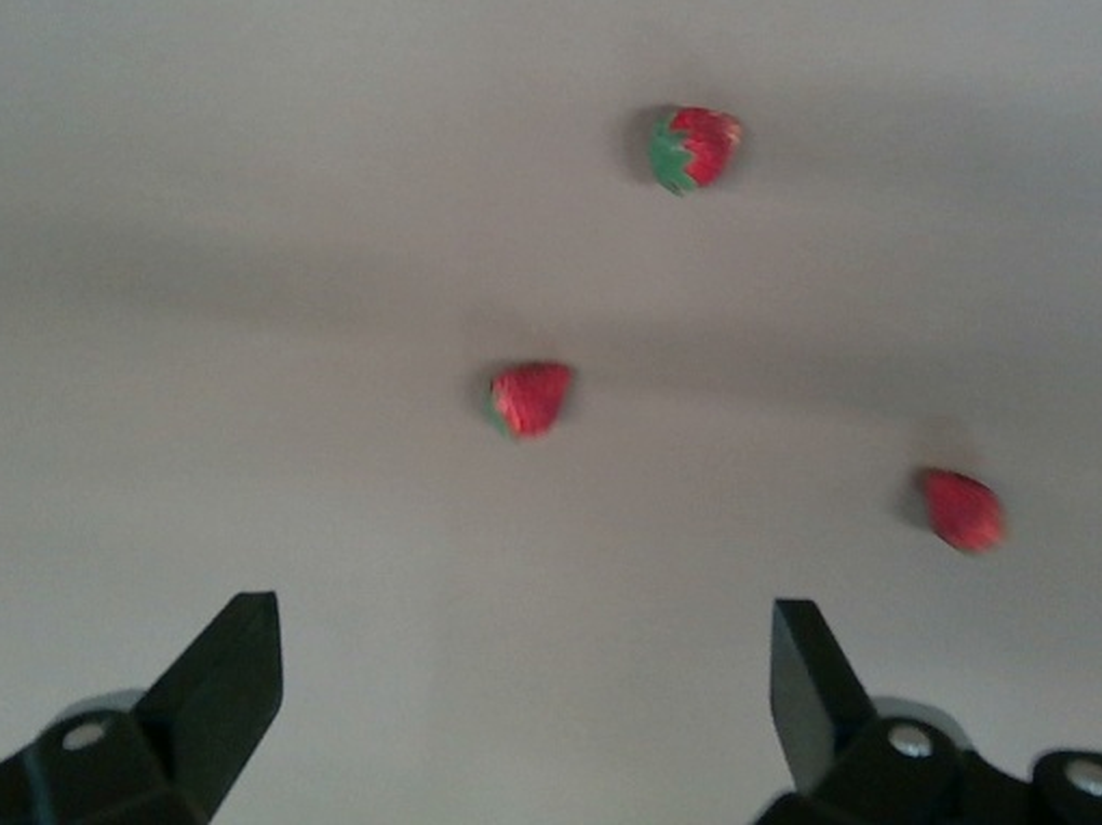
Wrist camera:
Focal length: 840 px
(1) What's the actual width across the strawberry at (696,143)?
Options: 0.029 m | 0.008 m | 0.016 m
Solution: 0.029 m
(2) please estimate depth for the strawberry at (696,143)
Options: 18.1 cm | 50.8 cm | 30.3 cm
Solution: 30.3 cm
